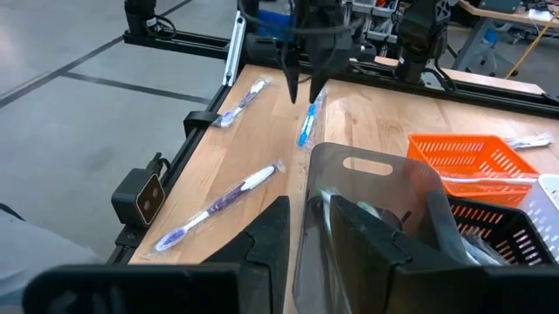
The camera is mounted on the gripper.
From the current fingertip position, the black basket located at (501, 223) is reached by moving 24 cm right, 13 cm down and 18 cm forward.
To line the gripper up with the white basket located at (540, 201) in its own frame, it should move 27 cm right and 9 cm down.
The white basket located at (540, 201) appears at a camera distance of 30 cm.
